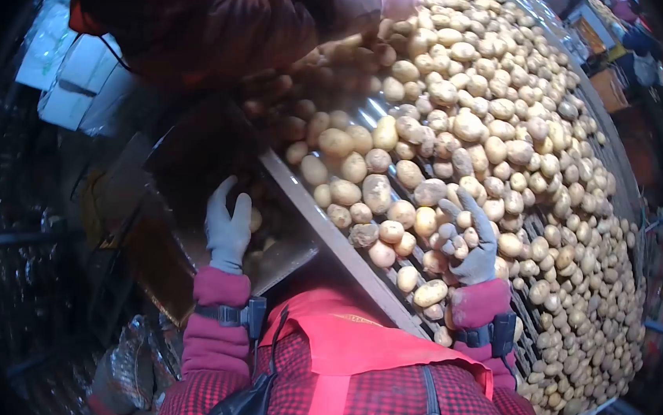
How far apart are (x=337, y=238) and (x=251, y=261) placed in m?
0.373

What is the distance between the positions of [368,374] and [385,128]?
1.216ft

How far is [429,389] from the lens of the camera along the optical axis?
0.472ft

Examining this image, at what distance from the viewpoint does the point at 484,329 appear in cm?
28.7

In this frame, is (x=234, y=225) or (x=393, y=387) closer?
(x=393, y=387)

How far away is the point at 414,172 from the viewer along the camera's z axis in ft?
1.294

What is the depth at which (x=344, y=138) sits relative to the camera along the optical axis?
1.241 feet

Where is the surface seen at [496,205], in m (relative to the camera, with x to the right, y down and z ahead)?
(0.302, -0.006, 0.371)

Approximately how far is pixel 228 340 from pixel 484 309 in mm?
392

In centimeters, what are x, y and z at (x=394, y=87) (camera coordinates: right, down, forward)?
(12.0, -23.1, 41.5)

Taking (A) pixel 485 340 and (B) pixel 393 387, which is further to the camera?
(A) pixel 485 340

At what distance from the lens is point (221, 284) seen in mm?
316

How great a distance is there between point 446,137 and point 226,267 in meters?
0.418

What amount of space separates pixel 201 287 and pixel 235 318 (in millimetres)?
70

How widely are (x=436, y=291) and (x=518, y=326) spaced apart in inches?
10.15

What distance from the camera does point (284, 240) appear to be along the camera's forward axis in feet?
1.958

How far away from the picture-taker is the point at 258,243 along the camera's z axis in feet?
2.208

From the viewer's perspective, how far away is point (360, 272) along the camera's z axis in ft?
1.221

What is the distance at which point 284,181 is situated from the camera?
1.257ft

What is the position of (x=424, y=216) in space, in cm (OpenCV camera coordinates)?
(15.6, 1.4, 38.6)
